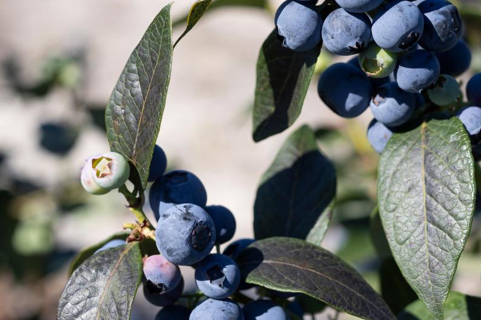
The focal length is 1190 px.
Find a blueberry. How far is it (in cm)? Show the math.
Pixel: (185, 233)
Edges: (177, 263), (192, 204)
Size in pixels = sqrt((192 - 177)^2 + (263 - 204)^2) = 61 px
True size ≈ 1.5 cm
Depth = focal length * true size / size in pixels = 1190 * 1.5 / 61 = 29.3 cm
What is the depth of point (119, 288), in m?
0.299
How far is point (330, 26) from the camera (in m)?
0.301
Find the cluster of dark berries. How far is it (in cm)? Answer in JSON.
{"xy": [365, 11], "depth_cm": 29.7}
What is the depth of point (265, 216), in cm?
36.0
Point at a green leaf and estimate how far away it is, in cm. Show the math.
Pixel: (428, 204)
Edges: (430, 122), (435, 316)
Size in pixels = sqrt((435 - 430)^2 + (316 - 122)^2) = 194 px
True size ≈ 5.0 cm
Depth = focal length * true size / size in pixels = 1190 * 5.0 / 194 = 30.7 cm
